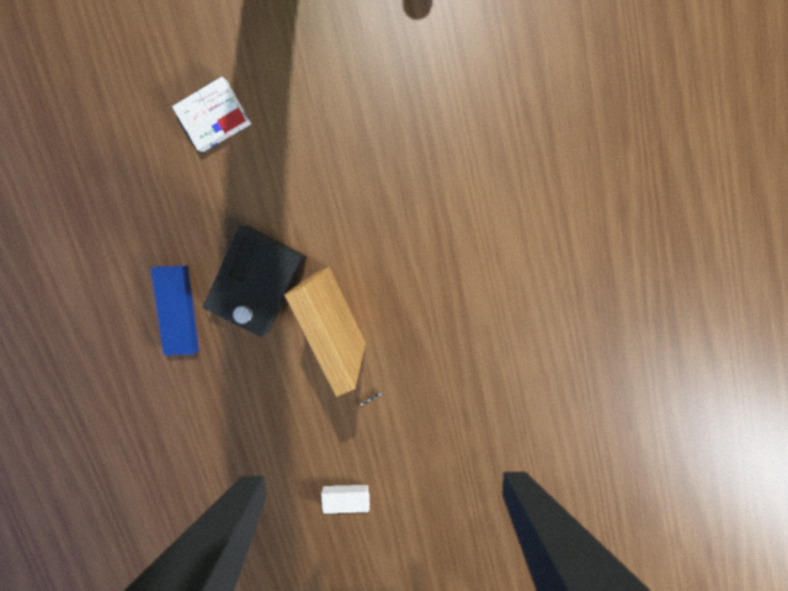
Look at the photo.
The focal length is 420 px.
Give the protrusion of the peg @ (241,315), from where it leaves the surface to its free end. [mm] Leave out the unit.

7

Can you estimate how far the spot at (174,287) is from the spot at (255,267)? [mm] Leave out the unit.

87

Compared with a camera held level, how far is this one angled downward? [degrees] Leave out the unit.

79

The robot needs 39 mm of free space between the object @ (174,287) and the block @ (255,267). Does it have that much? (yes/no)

No.

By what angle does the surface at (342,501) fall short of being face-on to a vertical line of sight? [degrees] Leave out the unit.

0

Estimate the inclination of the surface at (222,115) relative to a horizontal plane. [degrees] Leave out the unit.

0

